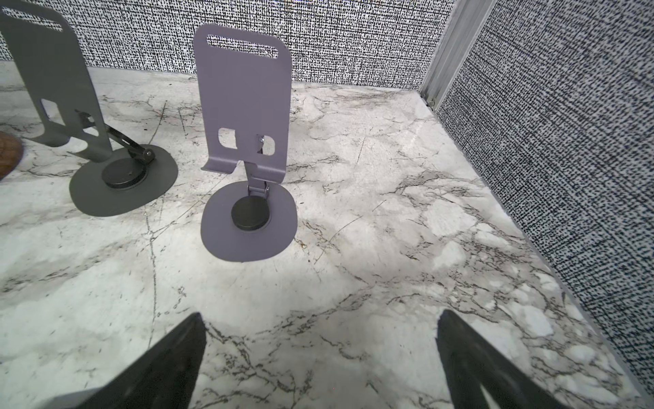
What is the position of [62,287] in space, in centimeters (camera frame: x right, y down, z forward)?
(-17.2, 5.8, 15.4)

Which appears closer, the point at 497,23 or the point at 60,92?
the point at 60,92

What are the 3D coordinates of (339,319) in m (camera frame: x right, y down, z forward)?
(0.016, 0.083, 0.163)

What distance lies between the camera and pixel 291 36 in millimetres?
373

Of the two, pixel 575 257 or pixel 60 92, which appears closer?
pixel 60 92

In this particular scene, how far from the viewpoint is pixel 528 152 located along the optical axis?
0.30 meters

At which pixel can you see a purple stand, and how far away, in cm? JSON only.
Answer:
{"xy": [244, 107], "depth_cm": 14.5}

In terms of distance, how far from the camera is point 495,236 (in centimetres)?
22.9

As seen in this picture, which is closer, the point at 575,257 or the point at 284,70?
the point at 284,70

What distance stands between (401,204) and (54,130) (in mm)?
289

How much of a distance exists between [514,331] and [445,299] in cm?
5.3

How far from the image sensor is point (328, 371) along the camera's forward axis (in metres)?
0.14

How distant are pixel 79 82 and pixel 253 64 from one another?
0.11 meters

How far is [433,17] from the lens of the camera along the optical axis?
0.38 meters

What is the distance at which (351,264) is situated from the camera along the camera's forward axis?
190 millimetres

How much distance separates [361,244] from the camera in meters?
0.20

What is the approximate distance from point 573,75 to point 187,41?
1.669 ft

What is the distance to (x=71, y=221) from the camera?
0.18 m
